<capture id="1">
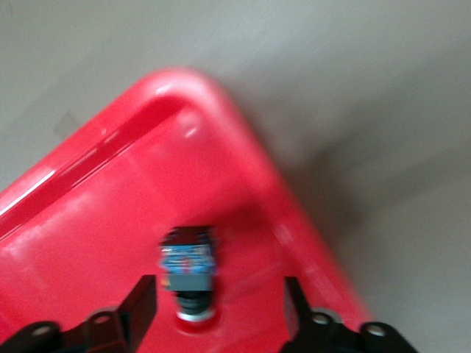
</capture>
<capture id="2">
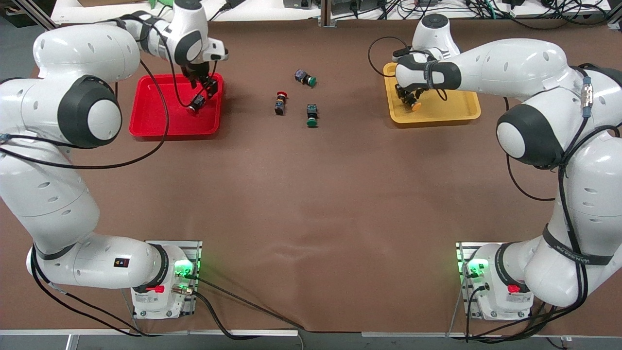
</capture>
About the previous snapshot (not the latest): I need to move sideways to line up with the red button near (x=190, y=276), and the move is 24 millimetres left.
